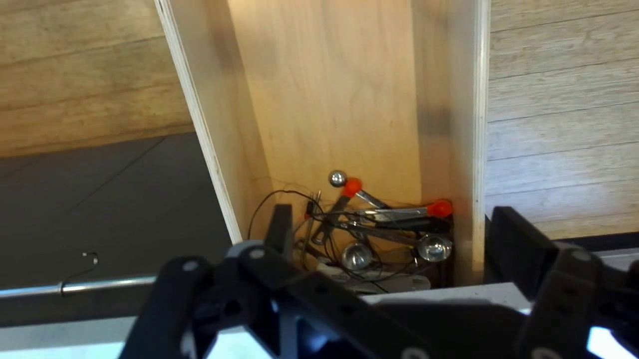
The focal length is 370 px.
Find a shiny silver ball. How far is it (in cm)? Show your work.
Position in the image: (356, 255)
Edges: (341, 256), (372, 256)
Apparent span = 372 - 341 = 31 px
Physical span ≈ 3.9 cm
Depth = focal length · physical span / apparent span = 370 · 3.9 / 31 = 46.5 cm
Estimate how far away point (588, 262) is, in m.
0.11
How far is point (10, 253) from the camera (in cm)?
61.4
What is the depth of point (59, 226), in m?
0.69
